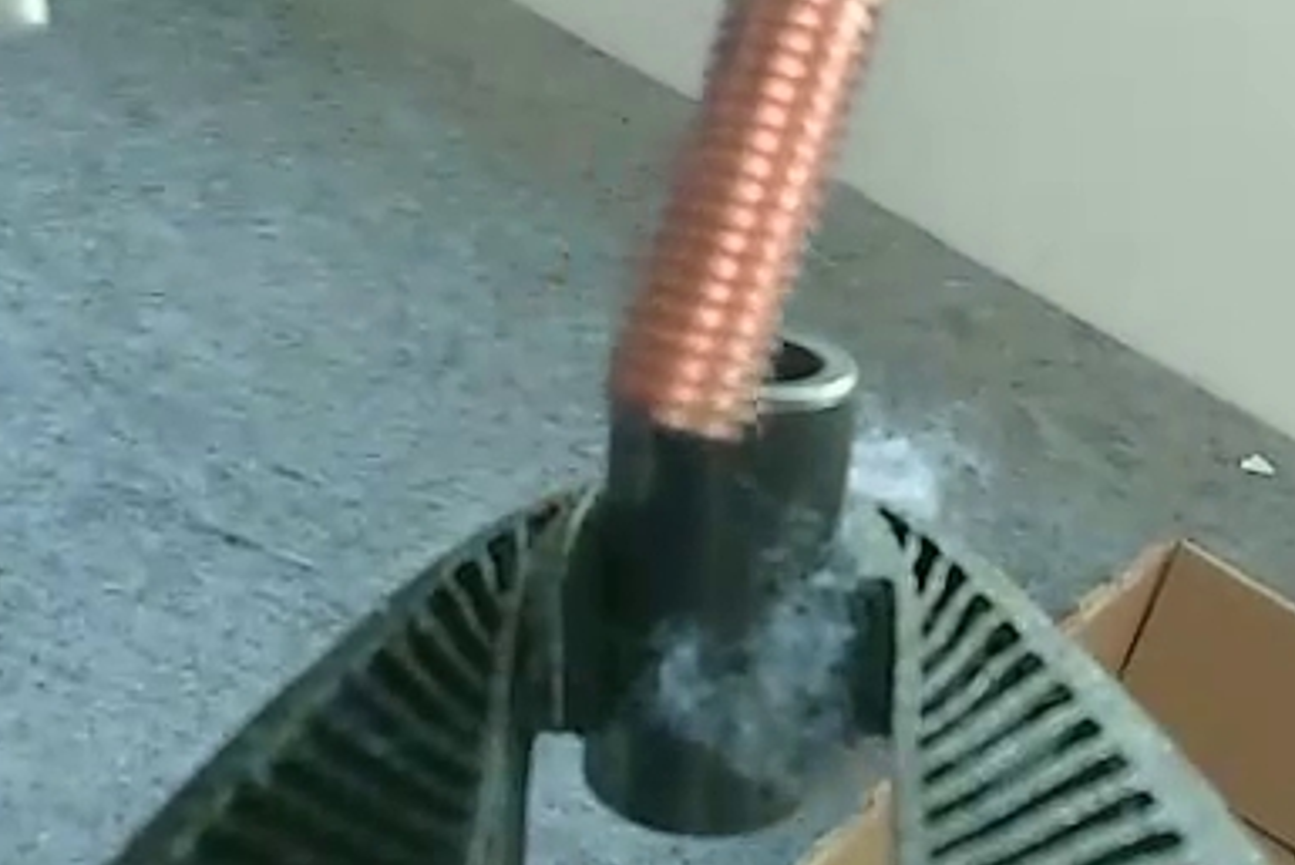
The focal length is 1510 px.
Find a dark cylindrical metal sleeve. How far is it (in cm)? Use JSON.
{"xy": [714, 577], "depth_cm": 10.7}
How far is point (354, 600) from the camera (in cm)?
31.6
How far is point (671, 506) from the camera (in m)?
0.11
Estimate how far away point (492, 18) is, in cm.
64.8
